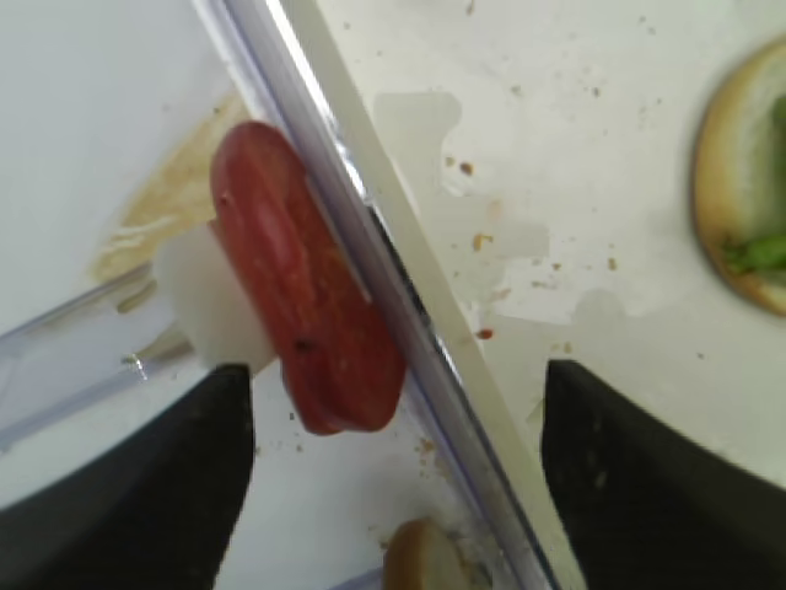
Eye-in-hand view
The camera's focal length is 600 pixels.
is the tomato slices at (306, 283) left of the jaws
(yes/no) yes
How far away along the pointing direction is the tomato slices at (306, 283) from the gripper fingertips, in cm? around 3.4 centimeters
